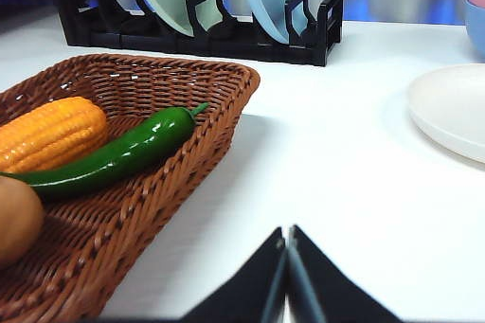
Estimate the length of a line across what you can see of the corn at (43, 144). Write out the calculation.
True span ≈ 4.4 cm
Opposite edges: (29, 112), (53, 168)
Span in the image = √((53 - 29)² + (168 - 112)²) = 61 px
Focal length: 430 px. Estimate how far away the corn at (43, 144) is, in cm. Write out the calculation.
Depth = focal length · true span / span in the image = 430 · 4.4 / 61 = 31.0 cm
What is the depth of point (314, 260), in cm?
10.5
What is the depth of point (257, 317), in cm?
7.9
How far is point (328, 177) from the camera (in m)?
0.35
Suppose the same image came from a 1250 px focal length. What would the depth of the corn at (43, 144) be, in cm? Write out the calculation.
Depth = focal length · true span / span in the image = 1250 · 4.4 / 61 = 90.2 cm
